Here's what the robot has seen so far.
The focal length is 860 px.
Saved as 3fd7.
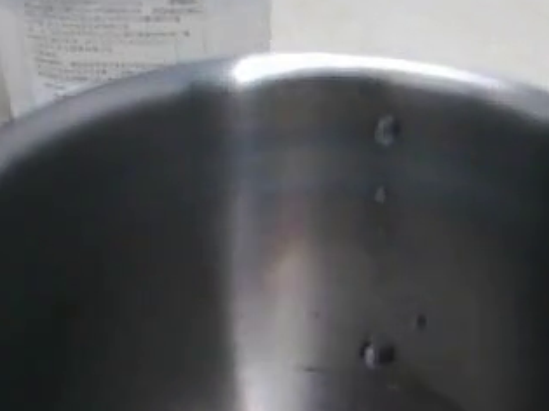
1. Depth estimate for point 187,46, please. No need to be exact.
Around 19 cm
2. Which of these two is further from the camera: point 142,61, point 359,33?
Point 359,33
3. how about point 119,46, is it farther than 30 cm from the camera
No
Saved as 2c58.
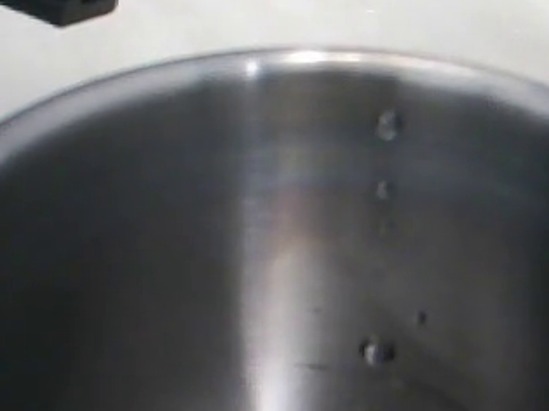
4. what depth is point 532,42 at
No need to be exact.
Around 28 cm
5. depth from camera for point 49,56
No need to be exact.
Around 28 cm
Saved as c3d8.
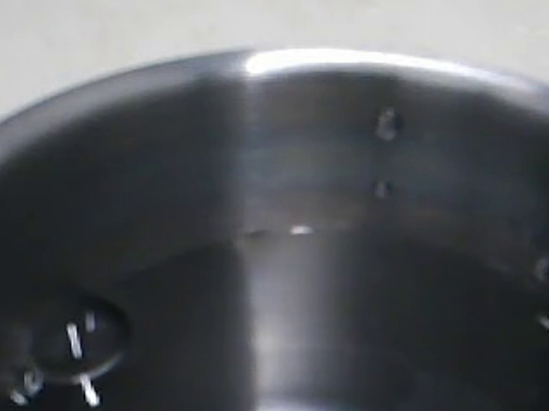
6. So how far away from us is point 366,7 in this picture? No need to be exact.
Around 30 cm
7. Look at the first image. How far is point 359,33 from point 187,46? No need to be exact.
Around 12 cm
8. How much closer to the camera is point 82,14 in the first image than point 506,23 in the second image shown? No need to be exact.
10 cm
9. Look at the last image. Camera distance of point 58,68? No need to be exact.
Around 27 cm
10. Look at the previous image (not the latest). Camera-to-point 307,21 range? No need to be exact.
Around 29 cm
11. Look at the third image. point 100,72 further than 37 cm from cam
No
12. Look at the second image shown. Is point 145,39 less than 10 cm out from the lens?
No
